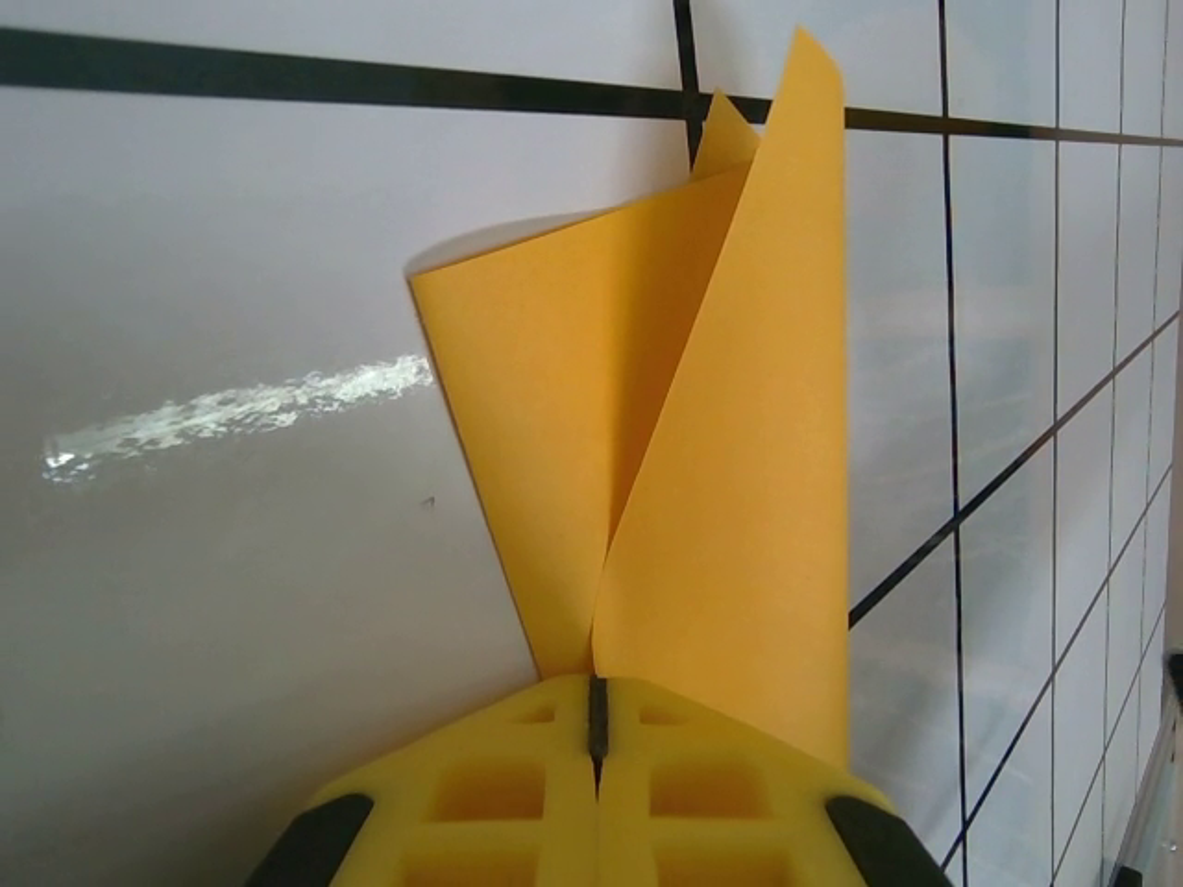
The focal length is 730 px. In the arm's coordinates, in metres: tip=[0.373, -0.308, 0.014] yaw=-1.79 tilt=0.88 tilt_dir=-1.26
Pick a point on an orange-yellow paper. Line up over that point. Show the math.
Orange-yellow paper: pixel (629, 425)
Going straight down, the gripper lands at: (573, 703)
Gap right in the picture ≈ 0.007 m
Gap up in the picture ≈ 0.037 m
Picture right, in the arm's axes = (cos(yaw), sin(yaw)) = (cos(-1.79), sin(-1.79)) = (-0.217, -0.976)
Picture up, in the arm's axes = (-sin(yaw), cos(yaw)) = (0.976, -0.217)
Move = gap right · picture right + gap up · picture up = 0.007 · (-0.217, -0.976) + 0.037 · (0.976, -0.217) = (0.035, -0.015) m
Goal = tip + move = (0.373, -0.308) + (0.035, -0.015) = (0.408, -0.323) m
Distance to move = √(0.035² + (-0.015)²) = 0.038 m
Lined up before moving (within 0.02 m)? 0.038 ≥ 0.02, so no
